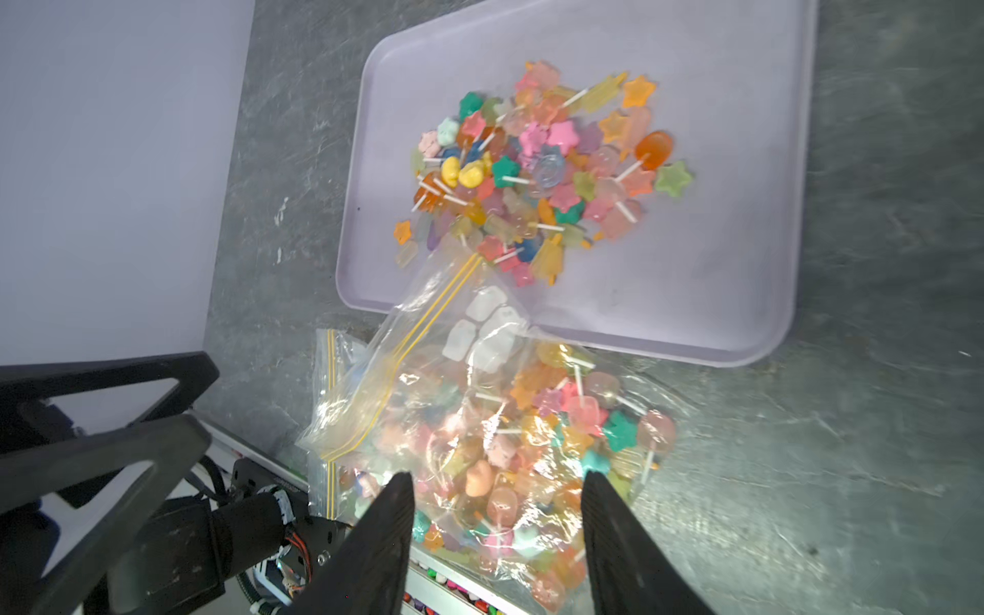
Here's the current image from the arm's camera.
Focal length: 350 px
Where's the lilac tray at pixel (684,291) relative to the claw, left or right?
From what I can see, right.

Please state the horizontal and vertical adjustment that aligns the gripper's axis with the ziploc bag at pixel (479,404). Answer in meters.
Move the gripper 0.012 meters to the left and 0.101 meters down.

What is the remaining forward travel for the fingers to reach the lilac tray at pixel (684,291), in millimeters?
143 millimeters in the pointing direction.

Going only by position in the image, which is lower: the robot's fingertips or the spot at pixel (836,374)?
The robot's fingertips are lower in the image.

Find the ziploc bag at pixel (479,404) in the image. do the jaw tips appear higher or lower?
In the image, the jaw tips appear lower than the ziploc bag at pixel (479,404).

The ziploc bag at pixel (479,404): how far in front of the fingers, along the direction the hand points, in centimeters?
That'd be 14.6 centimeters.

